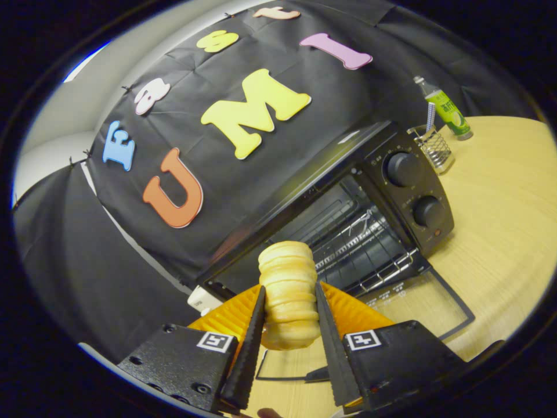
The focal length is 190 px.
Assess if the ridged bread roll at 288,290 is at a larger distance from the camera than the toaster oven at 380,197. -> no
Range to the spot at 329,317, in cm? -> Looks like 9 cm.
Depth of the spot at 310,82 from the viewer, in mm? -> Roughly 507 mm.
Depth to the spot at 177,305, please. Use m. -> The camera is 0.68 m from the spot at 177,305.
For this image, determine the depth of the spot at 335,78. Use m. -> The depth is 0.48 m.
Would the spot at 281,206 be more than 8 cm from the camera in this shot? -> yes
